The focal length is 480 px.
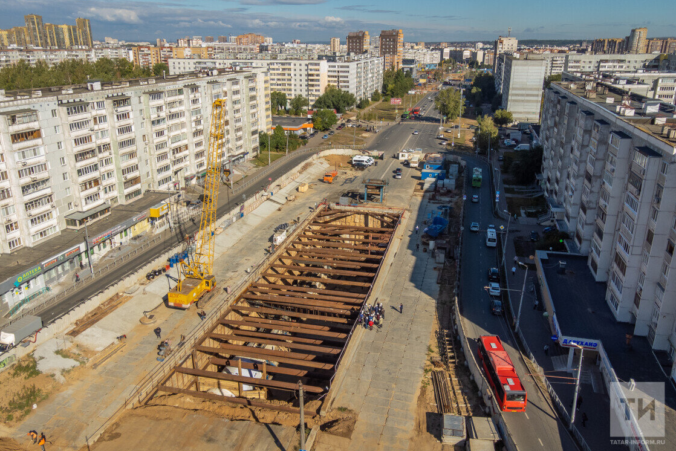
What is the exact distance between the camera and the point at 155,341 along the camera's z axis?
4444 centimetres

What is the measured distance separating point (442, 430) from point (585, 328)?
18.2 m

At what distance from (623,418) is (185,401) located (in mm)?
32486

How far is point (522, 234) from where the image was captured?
7083cm

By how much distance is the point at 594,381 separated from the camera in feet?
128

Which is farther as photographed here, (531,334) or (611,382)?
(531,334)

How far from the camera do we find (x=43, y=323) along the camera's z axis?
158 feet

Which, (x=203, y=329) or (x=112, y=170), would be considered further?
(x=112, y=170)

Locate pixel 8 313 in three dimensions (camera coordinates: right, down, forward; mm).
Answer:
(-34362, 9193, 49786)

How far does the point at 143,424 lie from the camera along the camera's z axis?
34.2 metres

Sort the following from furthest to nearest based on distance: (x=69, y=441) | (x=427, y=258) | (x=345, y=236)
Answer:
(x=345, y=236), (x=427, y=258), (x=69, y=441)

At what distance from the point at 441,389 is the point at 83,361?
30.2m

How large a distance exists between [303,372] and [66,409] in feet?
61.1

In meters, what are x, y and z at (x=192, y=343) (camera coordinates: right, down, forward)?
(-13.46, 10.95, 44.12)

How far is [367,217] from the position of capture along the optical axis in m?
79.6

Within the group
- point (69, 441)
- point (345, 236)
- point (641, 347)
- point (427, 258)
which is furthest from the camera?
point (345, 236)

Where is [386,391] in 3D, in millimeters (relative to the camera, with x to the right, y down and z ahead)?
(3778, 13049, 37394)

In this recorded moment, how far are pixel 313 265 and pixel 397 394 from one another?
34.7 m

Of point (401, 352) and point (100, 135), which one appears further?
point (100, 135)

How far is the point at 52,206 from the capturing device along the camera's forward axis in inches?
2366

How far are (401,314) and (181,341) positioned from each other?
2167 centimetres

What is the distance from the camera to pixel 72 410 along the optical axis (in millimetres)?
35637

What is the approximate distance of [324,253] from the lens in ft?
211
